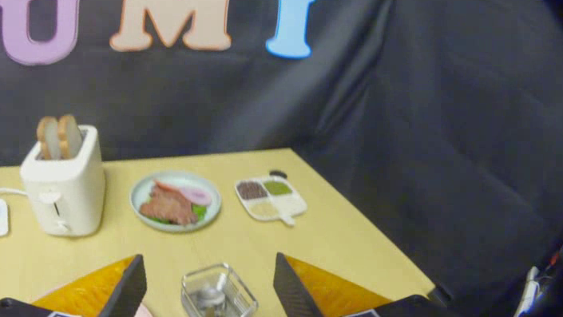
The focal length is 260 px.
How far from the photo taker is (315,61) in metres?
0.859

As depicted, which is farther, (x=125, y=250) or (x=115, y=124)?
(x=115, y=124)

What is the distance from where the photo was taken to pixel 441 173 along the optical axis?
0.780 meters

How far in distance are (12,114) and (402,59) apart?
135.8 cm

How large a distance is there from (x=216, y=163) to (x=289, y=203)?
0.265 metres

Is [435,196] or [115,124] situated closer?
[115,124]

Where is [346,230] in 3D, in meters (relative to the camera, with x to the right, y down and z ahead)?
(0.164, 0.195, 0.602)

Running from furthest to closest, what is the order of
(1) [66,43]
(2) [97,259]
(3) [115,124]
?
(3) [115,124] → (1) [66,43] → (2) [97,259]

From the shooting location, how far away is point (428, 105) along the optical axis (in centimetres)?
81.0

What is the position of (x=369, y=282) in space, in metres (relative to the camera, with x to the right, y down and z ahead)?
(0.195, 0.280, 0.457)

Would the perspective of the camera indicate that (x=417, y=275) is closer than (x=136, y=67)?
Yes

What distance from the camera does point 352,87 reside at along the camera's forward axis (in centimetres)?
97.3

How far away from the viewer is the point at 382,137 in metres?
1.001

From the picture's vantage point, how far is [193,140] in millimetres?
797

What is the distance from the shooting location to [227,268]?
0.317m

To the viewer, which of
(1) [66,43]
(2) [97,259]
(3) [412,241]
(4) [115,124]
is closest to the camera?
(2) [97,259]

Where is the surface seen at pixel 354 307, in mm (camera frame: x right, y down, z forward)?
(33, 65, 85)

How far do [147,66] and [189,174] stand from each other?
37.6 cm

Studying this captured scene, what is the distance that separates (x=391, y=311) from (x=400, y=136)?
96.2 cm

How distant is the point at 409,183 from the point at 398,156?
0.122m

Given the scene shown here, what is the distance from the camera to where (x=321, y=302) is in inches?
3.60

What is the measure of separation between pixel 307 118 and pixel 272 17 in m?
0.423

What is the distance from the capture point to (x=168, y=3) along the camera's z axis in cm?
55.8
